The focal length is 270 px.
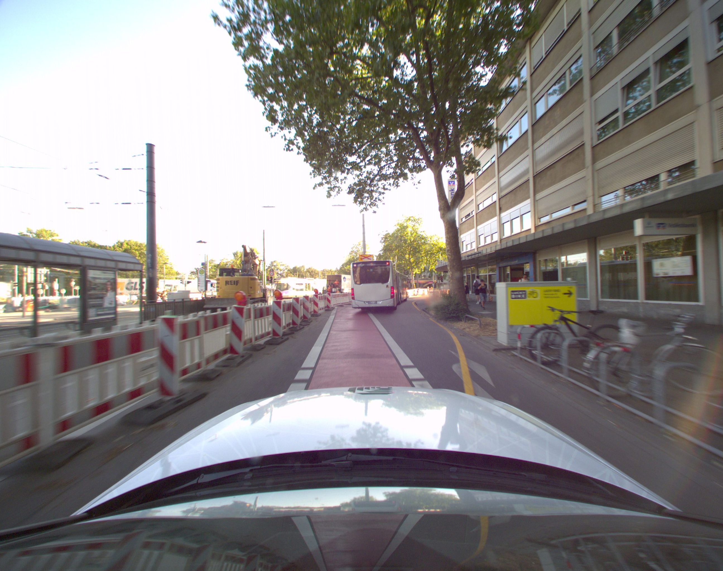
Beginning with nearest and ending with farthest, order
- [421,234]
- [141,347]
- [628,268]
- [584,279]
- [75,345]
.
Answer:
[75,345], [141,347], [628,268], [584,279], [421,234]

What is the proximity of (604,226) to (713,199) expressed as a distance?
2674mm

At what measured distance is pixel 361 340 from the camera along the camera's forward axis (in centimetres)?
775

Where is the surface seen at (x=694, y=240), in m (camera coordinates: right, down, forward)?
(9.61, -1.26, 7.93)

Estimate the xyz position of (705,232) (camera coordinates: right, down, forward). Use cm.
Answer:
(948, -143, 758)

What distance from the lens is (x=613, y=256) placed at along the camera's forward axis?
1085 cm

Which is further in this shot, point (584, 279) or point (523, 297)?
point (584, 279)

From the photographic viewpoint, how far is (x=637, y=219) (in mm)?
7496

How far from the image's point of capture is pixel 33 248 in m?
7.55

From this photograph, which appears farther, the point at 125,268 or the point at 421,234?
the point at 421,234

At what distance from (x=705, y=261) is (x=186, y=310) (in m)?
20.7

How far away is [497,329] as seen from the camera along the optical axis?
692cm

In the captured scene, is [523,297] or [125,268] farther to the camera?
[125,268]

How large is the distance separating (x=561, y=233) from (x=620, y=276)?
2.96 meters

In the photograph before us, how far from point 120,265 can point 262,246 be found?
21.3 metres

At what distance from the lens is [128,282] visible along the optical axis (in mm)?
10784

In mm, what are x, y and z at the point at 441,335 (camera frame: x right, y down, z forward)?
(2359, 1599, 8480)

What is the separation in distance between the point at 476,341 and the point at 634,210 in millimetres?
5637

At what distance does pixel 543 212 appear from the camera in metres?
14.4

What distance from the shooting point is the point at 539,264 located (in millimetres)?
14698

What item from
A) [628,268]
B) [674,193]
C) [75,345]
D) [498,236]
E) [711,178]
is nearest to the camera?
[75,345]

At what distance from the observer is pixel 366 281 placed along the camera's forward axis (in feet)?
49.9

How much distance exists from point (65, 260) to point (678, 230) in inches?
706
